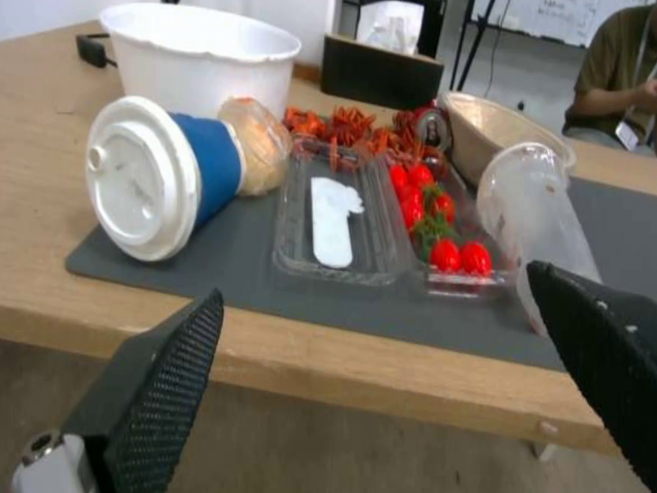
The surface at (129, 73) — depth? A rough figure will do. Roughly 39 cm.
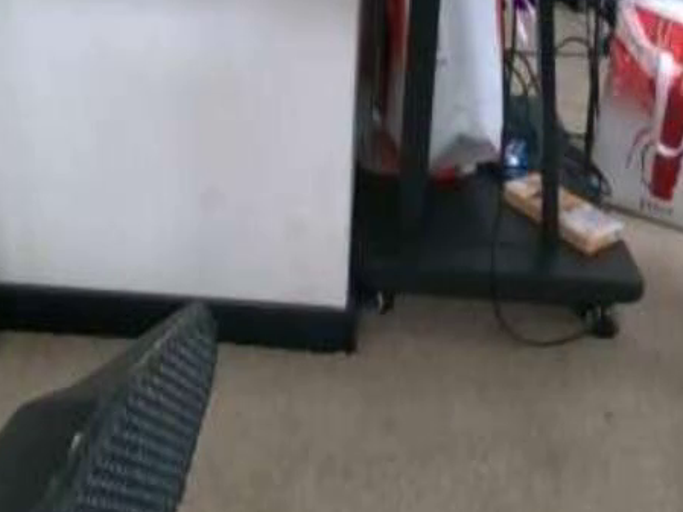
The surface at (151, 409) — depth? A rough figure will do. Roughly 10 cm.
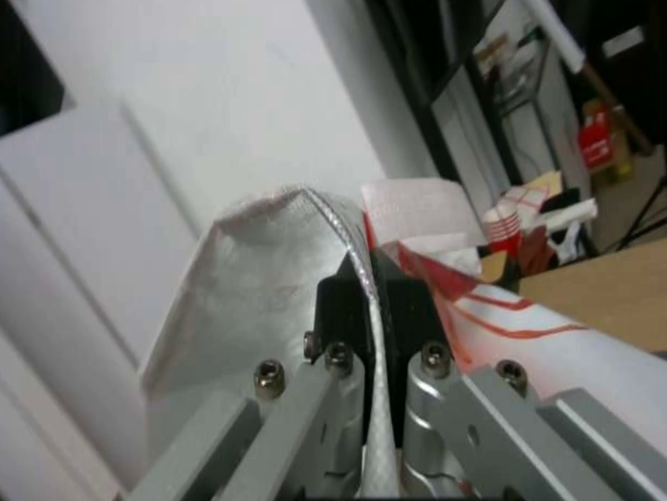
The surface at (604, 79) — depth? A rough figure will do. Roughly 215 cm.
